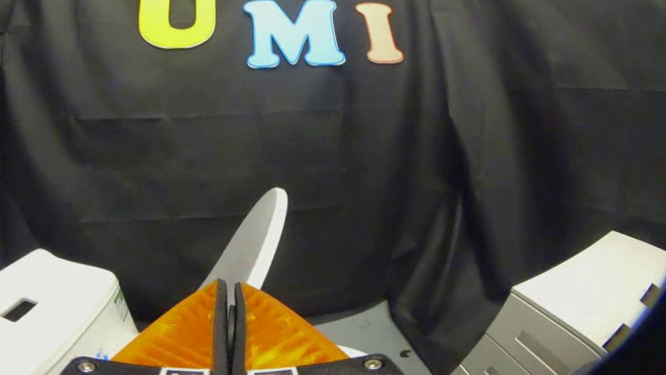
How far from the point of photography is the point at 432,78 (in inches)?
50.05

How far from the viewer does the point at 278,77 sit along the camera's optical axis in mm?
1100

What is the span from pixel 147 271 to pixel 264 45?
1056 mm

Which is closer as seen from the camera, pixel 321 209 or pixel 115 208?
pixel 115 208

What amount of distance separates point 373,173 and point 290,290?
612mm

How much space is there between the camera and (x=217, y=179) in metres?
1.063

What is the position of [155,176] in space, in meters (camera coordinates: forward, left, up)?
(0.974, 0.591, 0.033)

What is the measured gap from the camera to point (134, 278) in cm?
98.9

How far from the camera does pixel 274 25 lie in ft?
3.512

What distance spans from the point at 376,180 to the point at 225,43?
32.61 inches

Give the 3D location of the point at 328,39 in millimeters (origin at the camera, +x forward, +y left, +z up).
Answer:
(1148, -13, 650)

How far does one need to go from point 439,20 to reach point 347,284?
1345mm

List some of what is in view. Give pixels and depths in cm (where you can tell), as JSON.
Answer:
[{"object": "white toilet lid", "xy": [255, 242]}, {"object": "white toilet tank", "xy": [22, 332], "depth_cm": 22.2}]

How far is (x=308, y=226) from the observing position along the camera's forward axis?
1.212 m

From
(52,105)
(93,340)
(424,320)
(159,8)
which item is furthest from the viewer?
(424,320)

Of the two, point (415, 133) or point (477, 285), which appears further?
point (415, 133)

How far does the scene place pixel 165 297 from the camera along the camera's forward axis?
105.1 cm

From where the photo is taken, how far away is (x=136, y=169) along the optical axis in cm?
94.2
